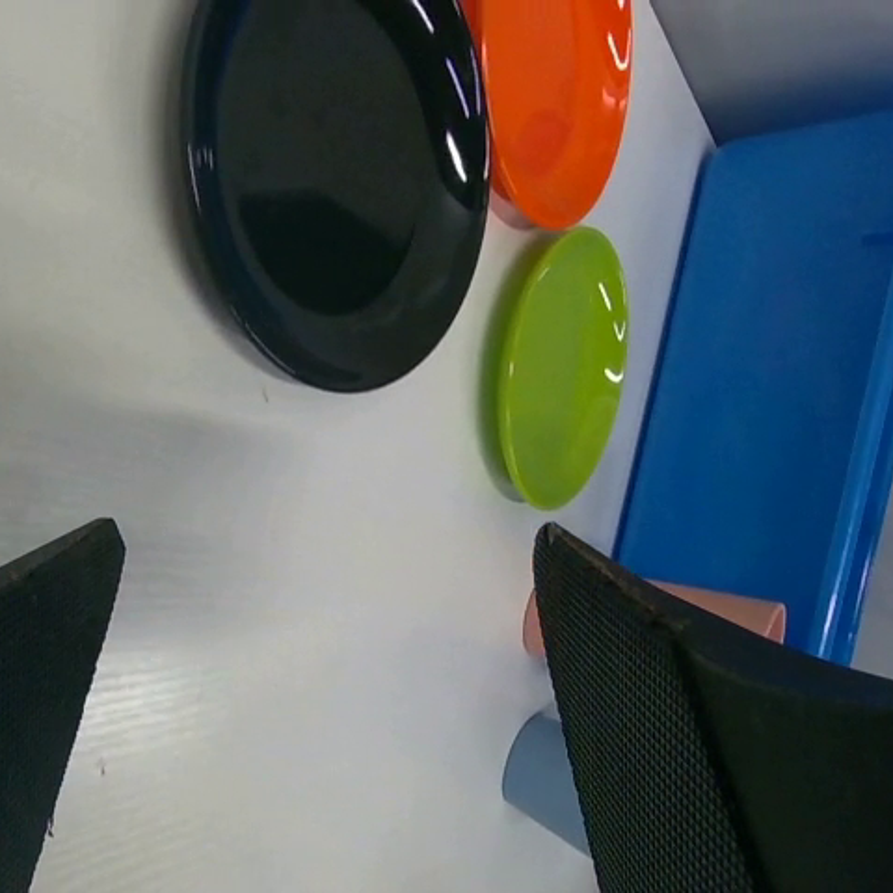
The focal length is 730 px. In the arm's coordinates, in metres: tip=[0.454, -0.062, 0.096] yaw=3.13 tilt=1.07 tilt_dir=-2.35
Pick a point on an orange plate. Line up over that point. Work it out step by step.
Orange plate: pixel (557, 56)
Going straight down, the gripper lands at: (99, 476)
Offset right in the image ≈ 0.244 m
Offset up in the image ≈ 0.162 m
Image right, in the arm's axes = (cos(yaw), sin(yaw)) = (cos(3.13), sin(3.13)) = (-1.000, 0.012)
Image up, in the arm's axes = (-sin(yaw), cos(yaw)) = (-0.012, -1.000)
Move = offset right × image right + offset up × image up = 0.244 × (-1.000, 0.012) + 0.162 × (-0.012, -1.000) = (-0.246, -0.159) m
Goal = tip + move = (0.454, -0.062) + (-0.246, -0.159) = (0.208, -0.221) m
Distance to move = √((-0.246)² + (-0.159)²) = 0.293 m
Already lined up (within 0.02 m)? 0.293 ≥ 0.02, so no
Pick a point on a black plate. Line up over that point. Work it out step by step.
Black plate: pixel (337, 121)
Going straight down, the gripper lands at: (99, 476)
Offset right in the image ≈ 0.087 m
Offset up in the image ≈ 0.104 m
Image right, in the arm's axes = (cos(yaw), sin(yaw)) = (cos(3.13), sin(3.13)) = (-1.000, 0.012)
Image up, in the arm's axes = (-sin(yaw), cos(yaw)) = (-0.012, -1.000)
Move = offset right × image right + offset up × image up = 0.087 × (-1.000, 0.012) + 0.104 × (-0.012, -1.000) = (-0.088, -0.103) m
Goal = tip + move = (0.454, -0.062) + (-0.088, -0.103) = (0.366, -0.165) m
Distance to move = √((-0.088)² + (-0.103)²) = 0.135 m
Already lined up (within 0.02 m)? 0.135 ≥ 0.02, so no
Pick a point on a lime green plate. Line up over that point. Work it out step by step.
Lime green plate: pixel (564, 352)
Going straight down, the gripper lands at: (99, 476)
Offset right in the image ≈ 0.282 m
Offset up in the image ≈ 0.020 m
Image right, in the arm's axes = (cos(yaw), sin(yaw)) = (cos(3.13), sin(3.13)) = (-1.000, 0.012)
Image up, in the arm's axes = (-sin(yaw), cos(yaw)) = (-0.012, -1.000)
Move = offset right × image right + offset up × image up = 0.282 × (-1.000, 0.012) + 0.020 × (-0.012, -1.000) = (-0.282, -0.017) m
Goal = tip + move = (0.454, -0.062) + (-0.282, -0.017) = (0.172, -0.079) m
Distance to move = √((-0.282)² + (-0.017)²) = 0.283 m
Already lined up (within 0.02 m)? 0.283 ≥ 0.02, so no
